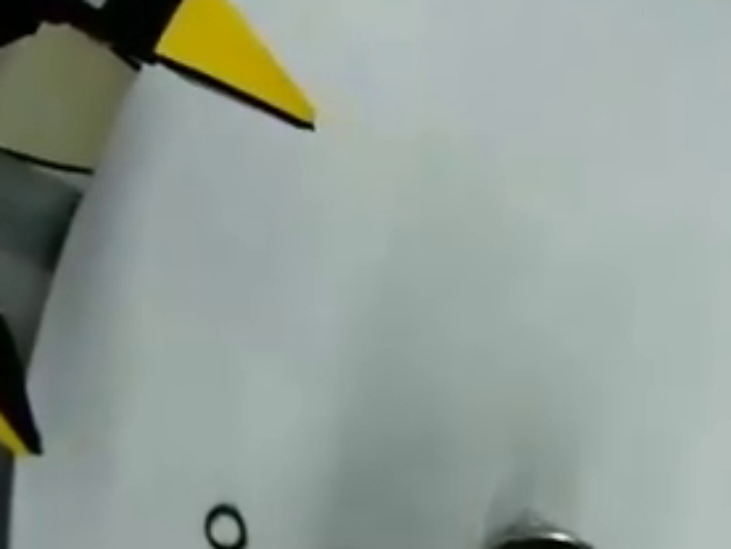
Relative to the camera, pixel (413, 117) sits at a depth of 222 millimeters.
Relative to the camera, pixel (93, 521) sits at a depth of 200 millimeters.
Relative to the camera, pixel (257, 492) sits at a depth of 188 millimeters.
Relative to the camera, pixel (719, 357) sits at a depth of 166 millimeters.
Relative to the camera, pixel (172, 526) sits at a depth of 191 millimeters.
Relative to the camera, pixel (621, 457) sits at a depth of 164 millimeters.
